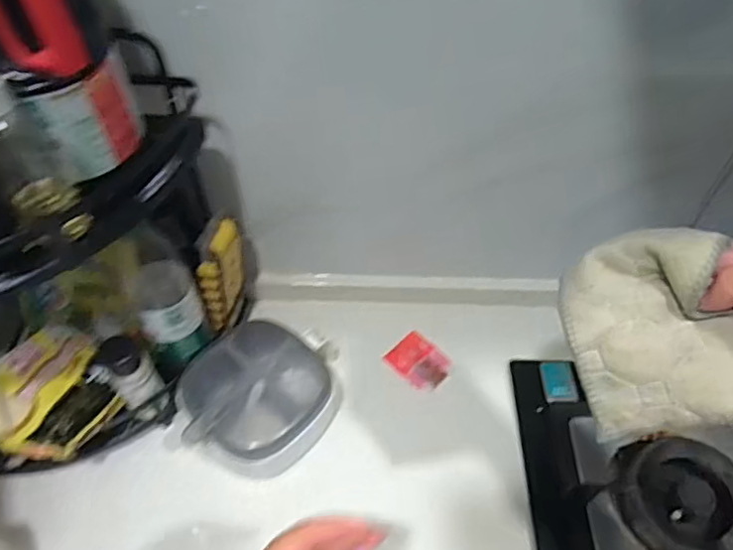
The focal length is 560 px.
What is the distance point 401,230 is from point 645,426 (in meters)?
0.443

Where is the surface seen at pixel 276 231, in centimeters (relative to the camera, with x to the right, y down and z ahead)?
(-11.2, -5.4, 70.0)

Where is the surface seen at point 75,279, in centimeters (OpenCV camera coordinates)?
(-31.4, 0.5, 61.2)

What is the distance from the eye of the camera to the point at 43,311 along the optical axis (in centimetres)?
62.6

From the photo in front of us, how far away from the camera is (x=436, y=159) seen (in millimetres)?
684

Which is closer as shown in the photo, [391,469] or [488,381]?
[391,469]

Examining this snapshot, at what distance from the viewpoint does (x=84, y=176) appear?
41.6 centimetres

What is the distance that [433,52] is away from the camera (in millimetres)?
621

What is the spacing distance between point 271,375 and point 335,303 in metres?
0.164

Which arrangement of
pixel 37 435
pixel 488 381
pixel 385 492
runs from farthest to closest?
pixel 488 381, pixel 385 492, pixel 37 435

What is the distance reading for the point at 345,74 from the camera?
0.642 metres

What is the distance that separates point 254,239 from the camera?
2.276 feet

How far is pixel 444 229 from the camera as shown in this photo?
719mm

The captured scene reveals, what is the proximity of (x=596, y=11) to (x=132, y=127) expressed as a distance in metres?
0.426

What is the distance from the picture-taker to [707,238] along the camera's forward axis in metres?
0.310

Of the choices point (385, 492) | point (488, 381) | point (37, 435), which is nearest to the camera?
point (37, 435)

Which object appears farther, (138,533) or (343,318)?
(343,318)

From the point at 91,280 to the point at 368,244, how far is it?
1.068 ft

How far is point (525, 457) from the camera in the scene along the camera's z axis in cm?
60.4

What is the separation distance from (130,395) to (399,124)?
41.7 cm

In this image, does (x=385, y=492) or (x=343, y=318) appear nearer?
(x=385, y=492)

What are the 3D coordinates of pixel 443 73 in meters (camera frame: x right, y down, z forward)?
(0.087, -0.226, 0.633)

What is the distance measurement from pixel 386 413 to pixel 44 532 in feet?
1.175
